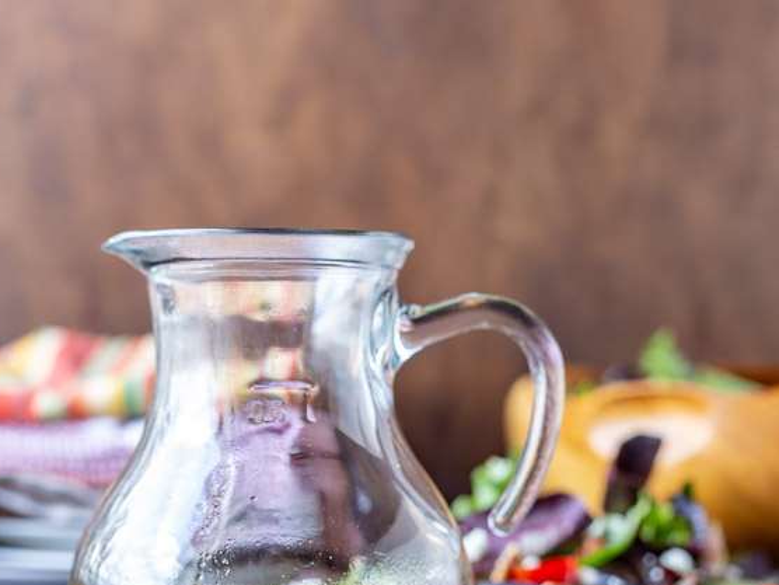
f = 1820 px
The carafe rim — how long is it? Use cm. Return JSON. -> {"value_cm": 8.1}
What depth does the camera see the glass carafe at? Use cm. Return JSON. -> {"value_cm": 47.3}
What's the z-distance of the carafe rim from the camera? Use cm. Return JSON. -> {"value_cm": 47.3}
